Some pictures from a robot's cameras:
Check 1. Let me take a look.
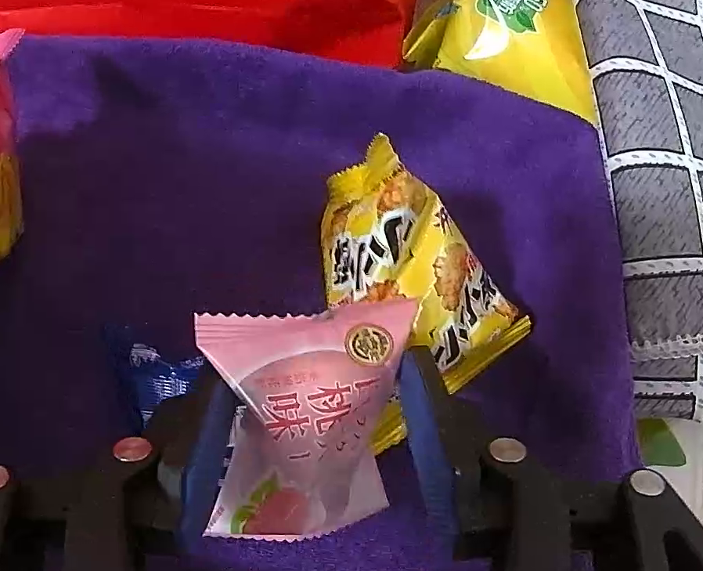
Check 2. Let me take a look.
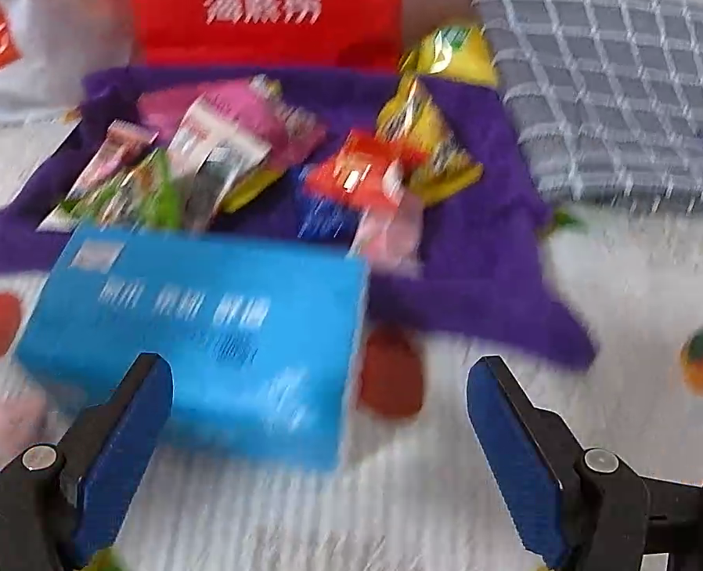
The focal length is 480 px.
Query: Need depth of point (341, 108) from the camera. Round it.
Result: ~37 cm
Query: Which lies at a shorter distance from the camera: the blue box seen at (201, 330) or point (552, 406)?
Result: the blue box seen at (201, 330)
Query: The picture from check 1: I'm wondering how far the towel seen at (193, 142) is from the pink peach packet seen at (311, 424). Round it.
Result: ~14 cm
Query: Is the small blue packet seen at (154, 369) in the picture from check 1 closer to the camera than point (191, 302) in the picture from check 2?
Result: yes
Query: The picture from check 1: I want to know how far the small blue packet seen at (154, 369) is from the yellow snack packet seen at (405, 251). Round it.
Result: ~8 cm
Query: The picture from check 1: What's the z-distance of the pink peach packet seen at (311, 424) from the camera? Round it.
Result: ~10 cm
